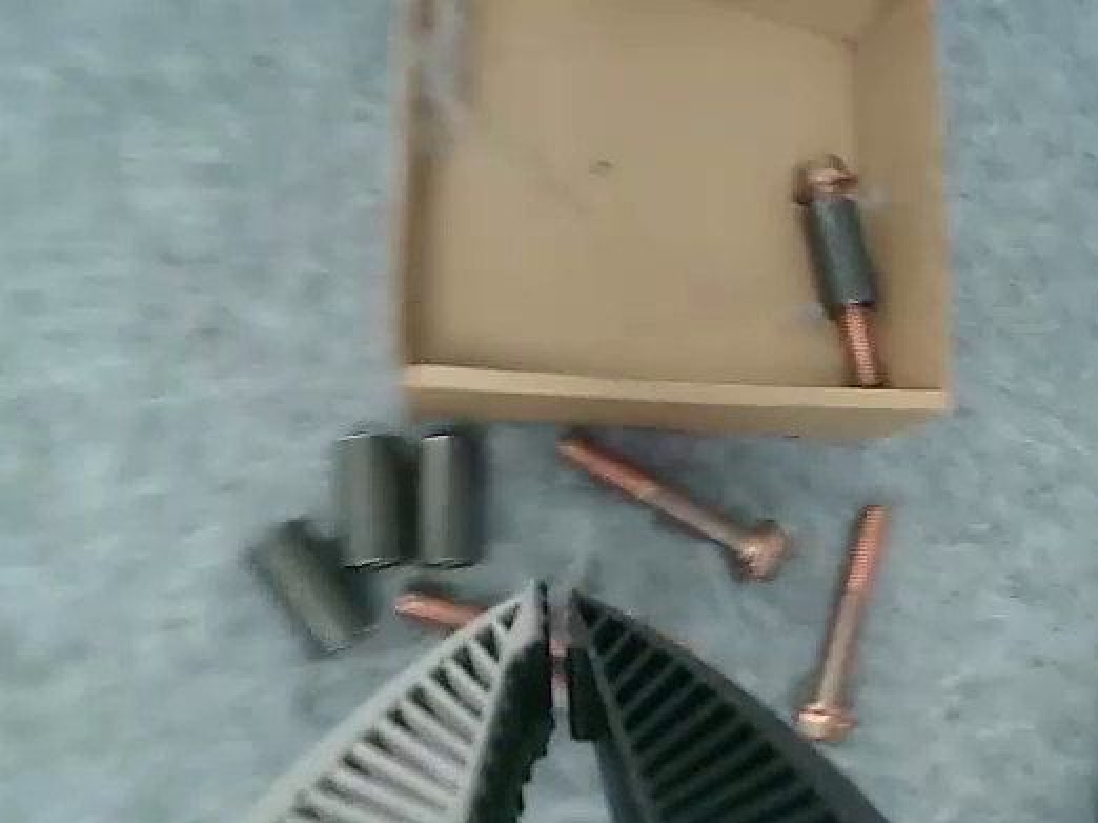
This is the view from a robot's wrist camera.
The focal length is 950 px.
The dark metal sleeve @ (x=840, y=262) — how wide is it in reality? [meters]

0.016m, roughly.

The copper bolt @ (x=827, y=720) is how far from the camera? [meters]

The camera is 0.263m from the copper bolt @ (x=827, y=720).

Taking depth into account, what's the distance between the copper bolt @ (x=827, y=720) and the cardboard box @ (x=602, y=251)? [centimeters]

Around 14.7cm, point to point.

